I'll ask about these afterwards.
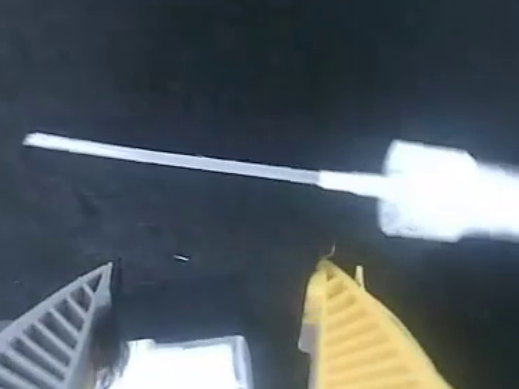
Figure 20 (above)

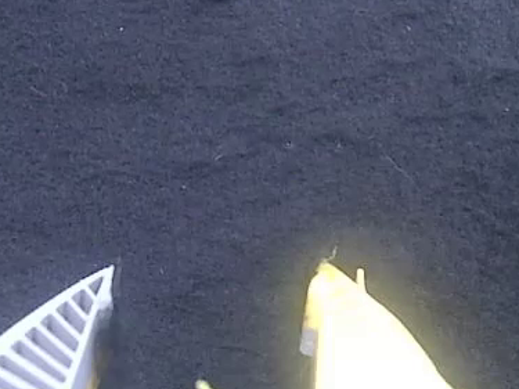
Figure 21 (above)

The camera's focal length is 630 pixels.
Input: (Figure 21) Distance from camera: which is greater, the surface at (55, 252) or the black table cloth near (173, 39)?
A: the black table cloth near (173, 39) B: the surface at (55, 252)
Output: A
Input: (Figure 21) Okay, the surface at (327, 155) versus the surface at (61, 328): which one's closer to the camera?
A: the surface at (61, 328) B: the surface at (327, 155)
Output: A
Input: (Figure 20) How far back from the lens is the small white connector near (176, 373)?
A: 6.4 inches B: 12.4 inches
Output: A
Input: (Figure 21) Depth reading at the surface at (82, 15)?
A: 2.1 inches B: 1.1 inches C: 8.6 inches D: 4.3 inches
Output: C
